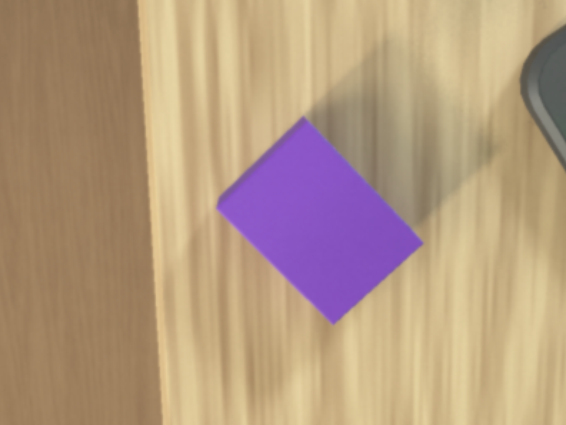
(1) What's the camera depth reading for the spot at <97, 231>?
[1] 480 millimetres
[2] 4957 millimetres
[3] 2276 millimetres
[4] 1045 millimetres
Solution: [4] 1045 millimetres
(2) At what distance from the camera does the spot at <239, 176> appear?
[1] 171 millimetres
[2] 367 millimetres
[3] 1679 millimetres
[4] 785 millimetres
Solution: [1] 171 millimetres
(3) Which of the two, the spot at <142, 123> or the spot at <293, 205>, is further from the camera?
[1] the spot at <142, 123>
[2] the spot at <293, 205>
Solution: [1] the spot at <142, 123>
(4) Length of the straight line joining the block seen at <318, 221> and the spot at <406, 89>?
[1] 35 millimetres
[2] 17 millimetres
Solution: [1] 35 millimetres
(5) From where this photo was taken, how far away is the block seen at <318, 221>?
[1] 160 millimetres
[2] 113 millimetres
Solution: [1] 160 millimetres
(6) How far is the spot at <239, 176> from the spot at <210, 202> (mm)?
Solution: 9 millimetres.
